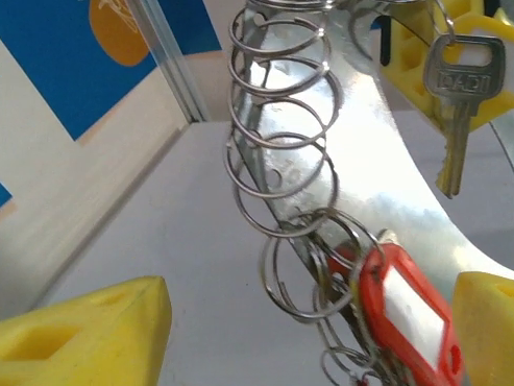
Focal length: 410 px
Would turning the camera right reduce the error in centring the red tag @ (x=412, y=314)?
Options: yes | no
yes
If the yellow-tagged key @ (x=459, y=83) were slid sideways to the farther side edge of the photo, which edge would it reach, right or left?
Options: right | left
left
